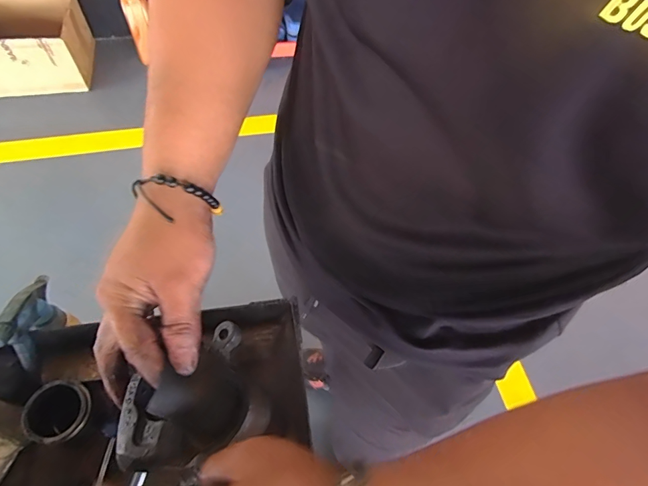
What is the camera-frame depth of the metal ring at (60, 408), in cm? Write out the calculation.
Edge pixels: (21, 414), (90, 414)
Physical size across the line of sight ≈ 6.0 cm
Apparent size = 90 − 21 = 69 px
Focal length ≈ 400 px
Distance from the camera = focal length × physical size / apparent size = 400 × 6.0 / 69 = 34.8 cm
